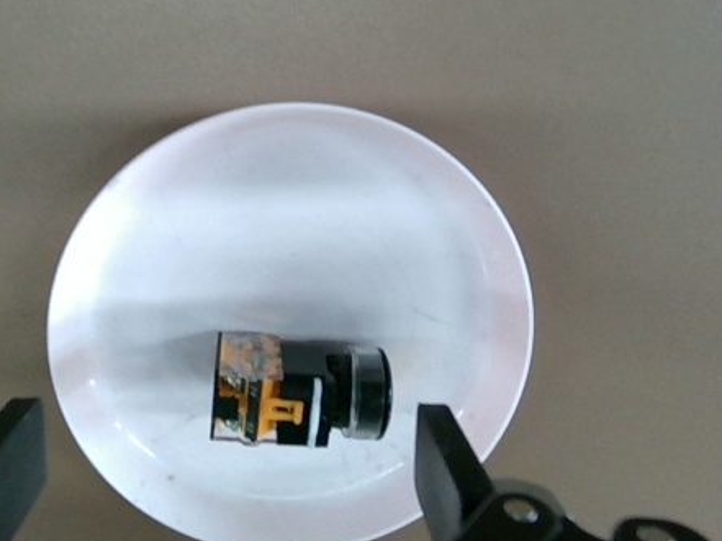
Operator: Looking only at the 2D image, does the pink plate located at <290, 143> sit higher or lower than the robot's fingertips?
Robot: The pink plate located at <290, 143> is higher in the 2D image.
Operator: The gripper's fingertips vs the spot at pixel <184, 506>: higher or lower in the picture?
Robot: In the picture, the gripper's fingertips appear higher than the spot at pixel <184, 506>.
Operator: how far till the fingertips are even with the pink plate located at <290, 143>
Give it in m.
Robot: I'd say 0.085 meters.
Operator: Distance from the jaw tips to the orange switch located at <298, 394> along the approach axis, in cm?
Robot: The orange switch located at <298, 394>: 6.2 centimeters.
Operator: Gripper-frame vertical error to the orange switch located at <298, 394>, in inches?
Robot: Move the gripper 0.9 inches down.
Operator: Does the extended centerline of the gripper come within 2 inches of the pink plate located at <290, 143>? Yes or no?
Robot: no
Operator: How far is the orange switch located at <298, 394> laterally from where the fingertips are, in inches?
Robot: From here, 0.8 inches to the right.
